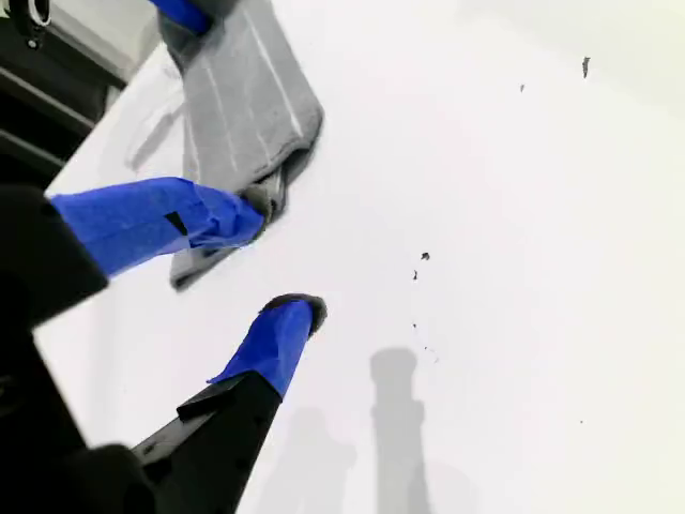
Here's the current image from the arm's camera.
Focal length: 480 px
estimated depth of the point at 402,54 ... 26.4 cm
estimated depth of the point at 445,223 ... 19.9 cm
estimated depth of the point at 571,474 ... 13.2 cm
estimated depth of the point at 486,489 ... 14.6 cm
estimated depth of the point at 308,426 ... 20.5 cm
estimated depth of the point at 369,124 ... 26.3 cm
